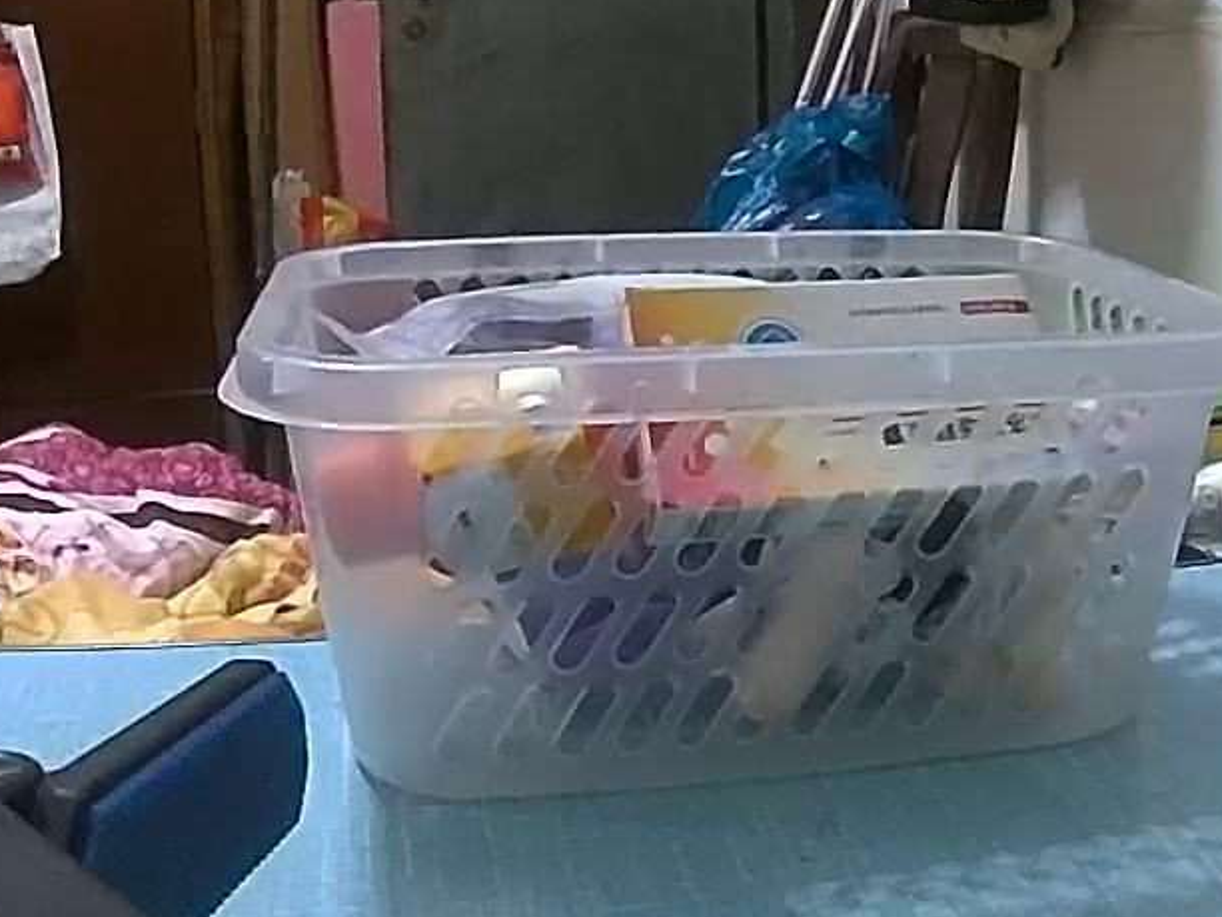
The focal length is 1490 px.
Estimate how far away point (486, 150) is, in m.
2.876
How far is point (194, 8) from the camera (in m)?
2.375
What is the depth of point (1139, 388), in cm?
39.8
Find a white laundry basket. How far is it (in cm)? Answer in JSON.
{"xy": [685, 564], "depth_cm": 39.2}
